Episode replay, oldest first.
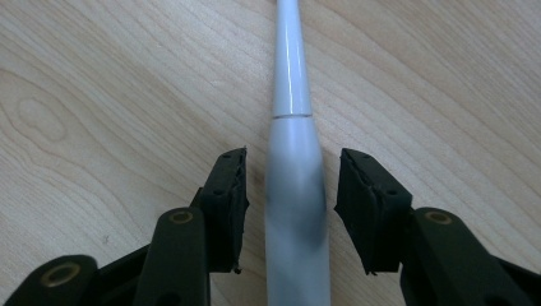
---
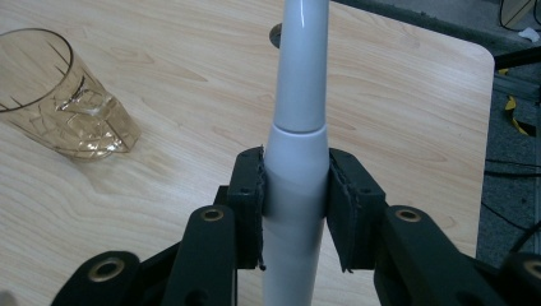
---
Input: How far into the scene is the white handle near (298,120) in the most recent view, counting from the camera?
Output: ~8.0cm.
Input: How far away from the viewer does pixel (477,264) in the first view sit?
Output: ~5.3cm.
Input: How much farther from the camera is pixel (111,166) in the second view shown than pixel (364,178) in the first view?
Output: 19.7cm.
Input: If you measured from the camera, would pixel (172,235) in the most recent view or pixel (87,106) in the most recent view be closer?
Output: Pixel (87,106) in the most recent view.
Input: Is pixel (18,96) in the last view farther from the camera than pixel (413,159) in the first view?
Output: Yep.
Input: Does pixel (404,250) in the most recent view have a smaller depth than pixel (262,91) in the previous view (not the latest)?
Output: Yep.
